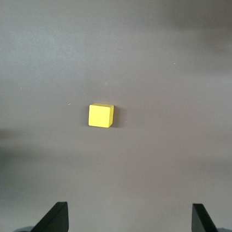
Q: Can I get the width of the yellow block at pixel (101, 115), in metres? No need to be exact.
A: 0.06 m.
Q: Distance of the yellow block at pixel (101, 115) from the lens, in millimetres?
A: 495 mm.
